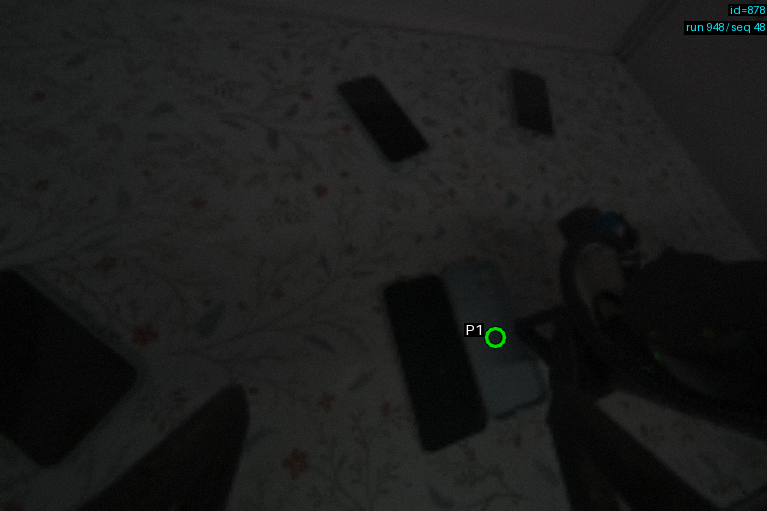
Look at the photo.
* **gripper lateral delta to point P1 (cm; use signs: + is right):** 10.9
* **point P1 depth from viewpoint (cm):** 35.9
